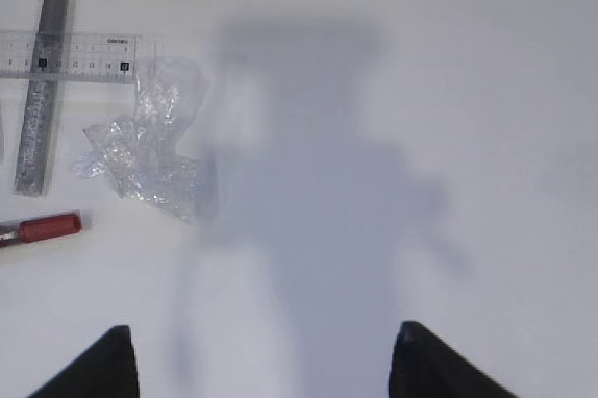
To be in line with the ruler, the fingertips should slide 3.9in to the left.
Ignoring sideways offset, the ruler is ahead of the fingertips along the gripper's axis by 9.6in.
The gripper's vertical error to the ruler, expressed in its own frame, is 1.5in up.
